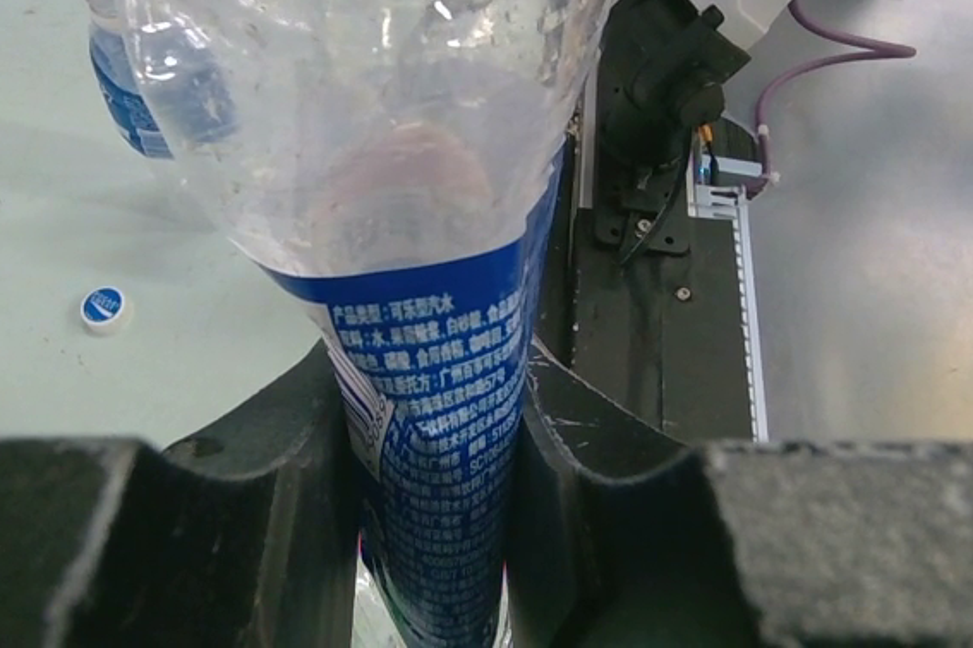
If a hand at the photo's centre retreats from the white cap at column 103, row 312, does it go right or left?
right
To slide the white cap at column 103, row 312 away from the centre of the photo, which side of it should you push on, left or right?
right
